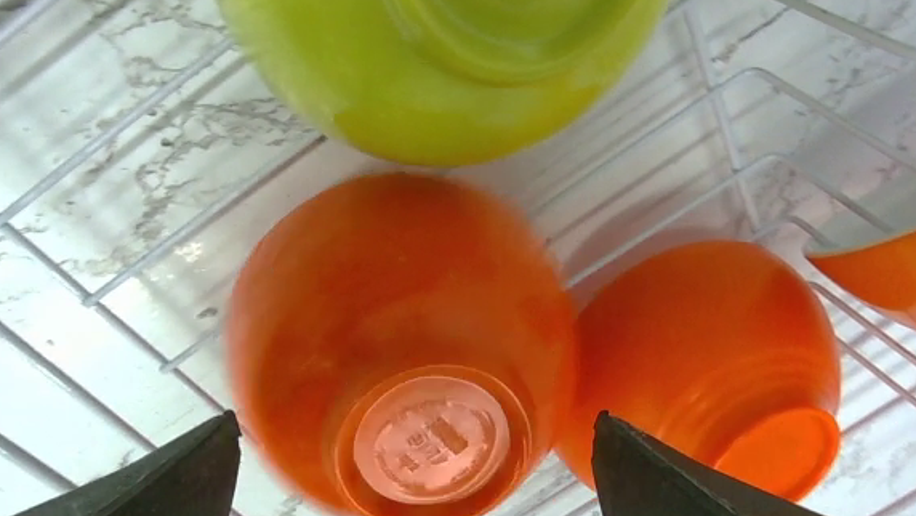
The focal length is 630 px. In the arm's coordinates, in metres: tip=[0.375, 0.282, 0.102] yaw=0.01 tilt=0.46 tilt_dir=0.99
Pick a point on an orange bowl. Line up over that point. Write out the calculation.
Orange bowl: pixel (707, 345)
Where the gripper would land: (413, 433)
Offset right in the picture ~ 0.094 m
Offset up in the picture ~ 0.000 m
Picture right, in the arm's axes = (cos(yaw), sin(yaw)) = (cos(0.01), sin(0.01)) = (1.000, 0.010)
Picture up, in the arm's axes = (-sin(yaw), cos(yaw)) = (-0.010, 1.000)
Move = offset right * picture right + offset up * picture up = 0.094 * (1.000, 0.010) + 0.000 * (-0.010, 1.000) = (0.094, 0.001) m
Goal = tip + move = (0.375, 0.282) + (0.094, 0.001) = (0.469, 0.283) m
Distance to move = sqrt(0.094**2 + 0.001**2) = 0.094 m
Already lined up (within 0.02 m)? 0.094 >= 0.02, so no
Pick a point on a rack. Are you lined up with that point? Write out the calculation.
Rack: pixel (870, 343)
Where the gripper would land: (413, 433)
Offset right in the picture ~ 0.250 m
Offset up in the picture ~ -0.055 m, ignoring height (the point only appears above the landing spot because of the viewpoint)
Picture right, in the arm's axes = (cos(yaw), sin(yaw)) = (cos(0.01), sin(0.01)) = (1.000, 0.010)
Picture up, in the arm's axes = (-sin(yaw), cos(yaw)) = (-0.010, 1.000)
Move = offset right * picture right + offset up * picture up = 0.250 * (1.000, 0.010) + (-0.055) * (-0.010, 1.000) = (0.251, -0.052) m
Goal = tip + move = (0.375, 0.282) + (0.251, -0.052) = (0.626, 0.230) m
Distance to move = sqrt(0.251**2 + (-0.052)**2) = 0.256 m
Lined up (within 0.02 m)? 0.256 >= 0.02, so no
